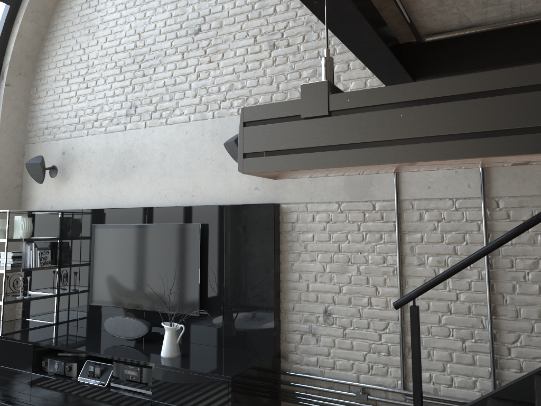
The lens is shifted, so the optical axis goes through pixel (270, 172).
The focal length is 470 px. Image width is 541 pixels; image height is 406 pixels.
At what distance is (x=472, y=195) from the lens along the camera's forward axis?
3133mm

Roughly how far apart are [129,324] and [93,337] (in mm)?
454

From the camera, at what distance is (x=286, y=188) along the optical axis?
3807 mm

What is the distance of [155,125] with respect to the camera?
4.57 metres

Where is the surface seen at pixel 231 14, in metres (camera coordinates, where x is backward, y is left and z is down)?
(-4.25, 0.35, -1.44)

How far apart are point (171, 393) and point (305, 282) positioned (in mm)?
1247

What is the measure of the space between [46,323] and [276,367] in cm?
260

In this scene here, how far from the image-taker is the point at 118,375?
3620 mm

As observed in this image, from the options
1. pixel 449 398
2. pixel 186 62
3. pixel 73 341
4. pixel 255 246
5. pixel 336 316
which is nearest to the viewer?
pixel 449 398

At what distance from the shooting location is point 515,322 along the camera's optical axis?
2.94 metres

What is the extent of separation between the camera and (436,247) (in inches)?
126

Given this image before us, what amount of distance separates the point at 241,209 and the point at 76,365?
1.88 m

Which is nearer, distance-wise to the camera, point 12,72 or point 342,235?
point 342,235

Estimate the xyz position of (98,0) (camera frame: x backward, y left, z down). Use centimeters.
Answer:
(-515, 189, -189)

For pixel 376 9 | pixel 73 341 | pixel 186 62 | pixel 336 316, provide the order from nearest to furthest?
pixel 376 9 → pixel 336 316 → pixel 73 341 → pixel 186 62

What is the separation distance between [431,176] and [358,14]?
195 centimetres

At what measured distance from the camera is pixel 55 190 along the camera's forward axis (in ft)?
17.0

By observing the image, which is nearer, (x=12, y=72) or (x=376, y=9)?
(x=376, y=9)

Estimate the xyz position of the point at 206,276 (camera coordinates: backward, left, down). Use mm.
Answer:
(-3981, 542, 882)

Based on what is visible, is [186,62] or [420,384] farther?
[186,62]

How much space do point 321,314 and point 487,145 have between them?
314 centimetres

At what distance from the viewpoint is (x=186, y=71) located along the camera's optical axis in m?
4.44

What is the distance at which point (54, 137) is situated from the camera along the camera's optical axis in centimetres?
528
